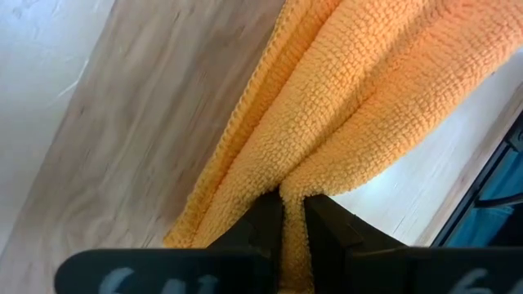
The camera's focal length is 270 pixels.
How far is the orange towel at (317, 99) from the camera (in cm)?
8.6
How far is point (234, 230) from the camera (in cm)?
6.6
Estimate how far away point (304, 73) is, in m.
0.080
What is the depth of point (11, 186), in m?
0.067
